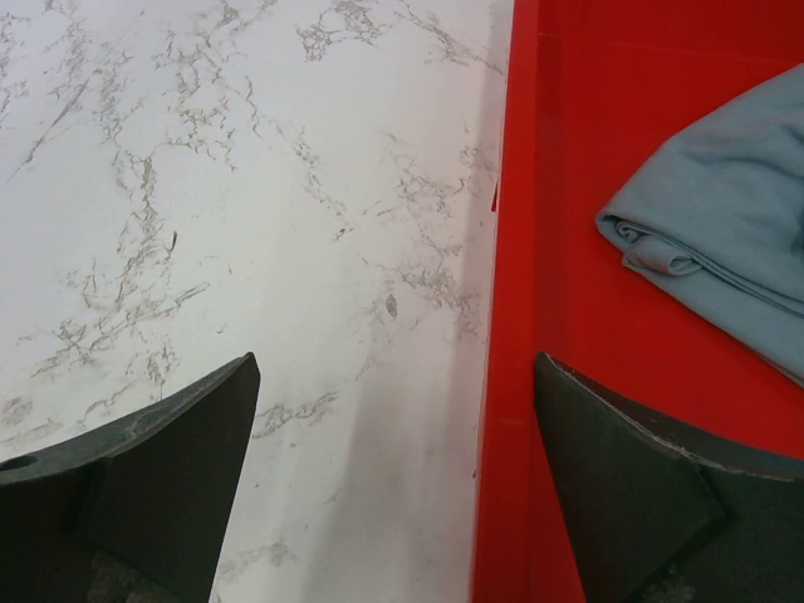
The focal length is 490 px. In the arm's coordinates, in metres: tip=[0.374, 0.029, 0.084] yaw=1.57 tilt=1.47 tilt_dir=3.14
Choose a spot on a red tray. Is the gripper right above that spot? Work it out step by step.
Red tray: pixel (612, 74)
Where the gripper would land: (389, 450)
Error right in the picture ≈ 0.161 m
Error up in the picture ≈ 0.269 m
Picture right, in the arm's axes = (cos(yaw), sin(yaw)) = (cos(1.57), sin(1.57)) = (0.001, 1.000)
Picture up, in the arm's axes = (-sin(yaw), cos(yaw)) = (-1.000, 0.001)
Move = error right · picture right + error up · picture up = 0.161 · (0.001, 1.000) + 0.269 · (-1.000, 0.001) = (-0.269, 0.161) m
New position = tip + move = (0.374, 0.029) + (-0.269, 0.161) = (0.105, 0.190) m
Length of the move = √((-0.269)² + 0.161²) = 0.313 m
Lined up (within 0.02 m)? 0.313 ≥ 0.02, so no
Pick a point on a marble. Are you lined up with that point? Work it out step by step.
Marble: pixel (235, 176)
Where the gripper would land: (389, 450)
Error right in the picture ≈ -0.094 m
Error up in the picture ≈ 0.164 m
Picture right, in the arm's axes = (cos(yaw), sin(yaw)) = (cos(1.57), sin(1.57)) = (0.001, 1.000)
Picture up, in the arm's axes = (-sin(yaw), cos(yaw)) = (-1.000, 0.001)
Move = error right · picture right + error up · picture up = -0.094 · (0.001, 1.000) + 0.164 · (-1.000, 0.001) = (-0.164, -0.094) m
New position = tip + move = (0.374, 0.029) + (-0.164, -0.094) = (0.210, -0.065) m
Length of the move = √((-0.164)² + (-0.094)²) = 0.189 m
Lined up (within 0.02 m)? 0.189 ≥ 0.02, so no
